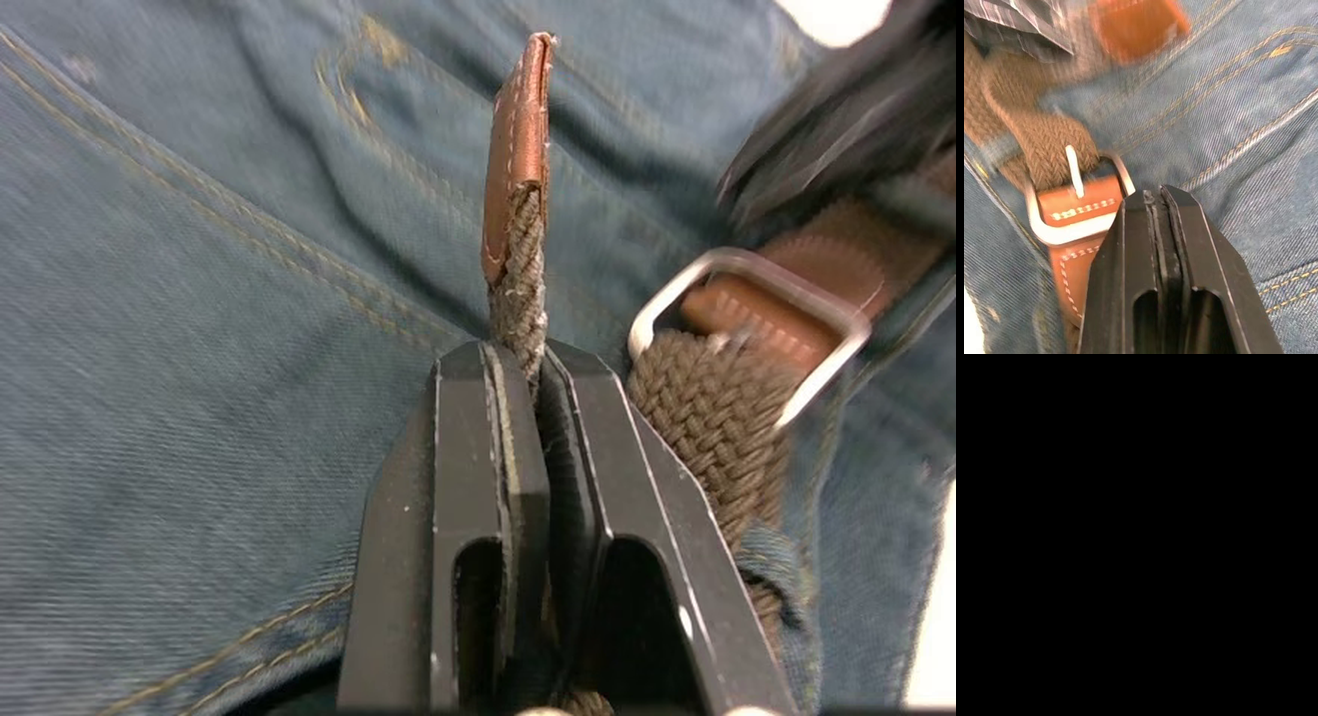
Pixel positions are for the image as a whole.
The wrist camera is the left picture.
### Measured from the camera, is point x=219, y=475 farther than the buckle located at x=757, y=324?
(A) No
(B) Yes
(A) No

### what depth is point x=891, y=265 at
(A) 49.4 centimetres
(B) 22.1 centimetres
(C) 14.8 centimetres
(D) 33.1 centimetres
(C) 14.8 centimetres

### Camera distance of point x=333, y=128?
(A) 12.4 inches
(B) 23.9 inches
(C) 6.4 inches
(C) 6.4 inches

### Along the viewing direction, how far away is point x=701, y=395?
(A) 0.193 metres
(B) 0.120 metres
(B) 0.120 metres

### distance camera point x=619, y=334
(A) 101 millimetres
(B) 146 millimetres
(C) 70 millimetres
(B) 146 millimetres

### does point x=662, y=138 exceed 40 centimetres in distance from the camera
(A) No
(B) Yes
(A) No

